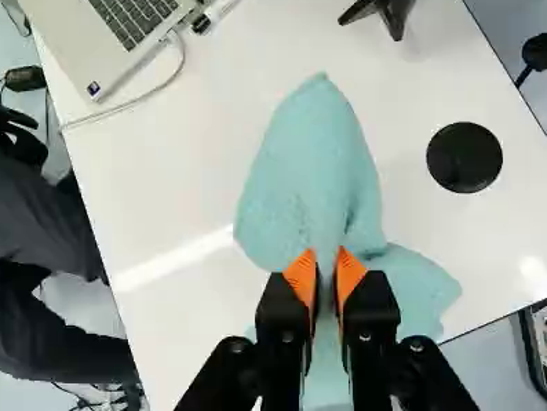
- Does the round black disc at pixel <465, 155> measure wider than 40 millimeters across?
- Yes
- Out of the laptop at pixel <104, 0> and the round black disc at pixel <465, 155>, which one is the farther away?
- The laptop is the farther one.
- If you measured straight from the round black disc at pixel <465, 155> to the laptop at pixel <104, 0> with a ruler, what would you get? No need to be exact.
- 57 centimeters or so.
